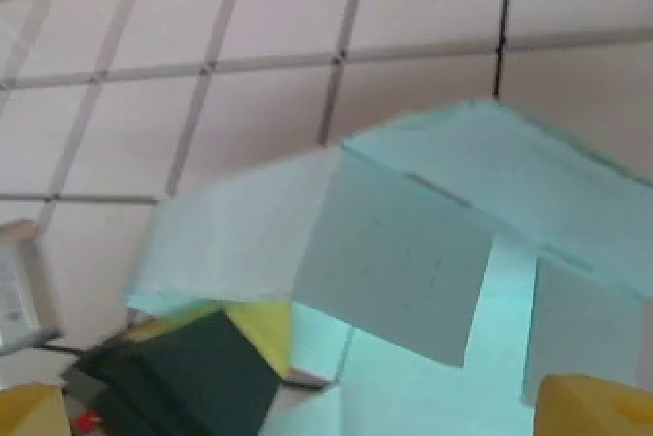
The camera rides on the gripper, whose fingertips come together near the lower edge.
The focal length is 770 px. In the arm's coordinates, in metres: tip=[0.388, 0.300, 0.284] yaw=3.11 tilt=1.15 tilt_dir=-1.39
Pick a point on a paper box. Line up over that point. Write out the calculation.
Paper box: at (438, 248)
Where the gripper would land: below the image
Error right in the image ~ 0.003 m
Error up in the image ~ 0.059 m
Image right, in the arm's axes = (cos(yaw), sin(yaw)) = (cos(3.11), sin(3.11)) = (-1.000, 0.032)
Image up, in the arm's axes = (-sin(yaw), cos(yaw)) = (-0.032, -1.000)
Move = error right * image right + error up * image up = 0.003 * (-1.000, 0.032) + 0.059 * (-0.032, -1.000) = (-0.005, -0.059) m
Goal = tip + move = (0.388, 0.300) + (-0.005, -0.059) = (0.383, 0.241) m
Length of the move = sqrt((-0.005)**2 + (-0.059)**2) = 0.059 m
Lined up already (within 0.02 m)? 0.059 >= 0.02, so no
